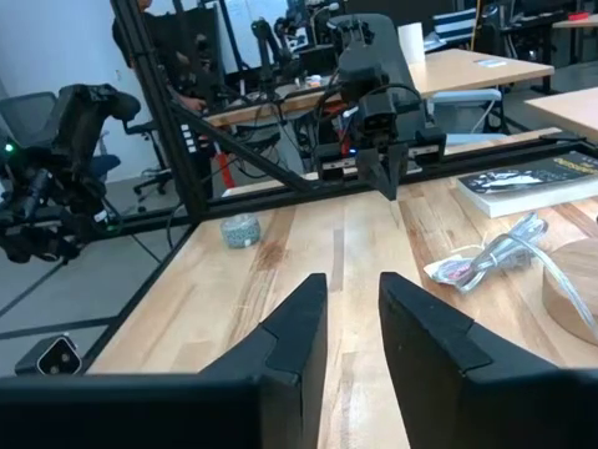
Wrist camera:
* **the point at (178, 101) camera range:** 74.0 centimeters
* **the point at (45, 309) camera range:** 235.1 centimeters
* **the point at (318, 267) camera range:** 51.9 centimeters
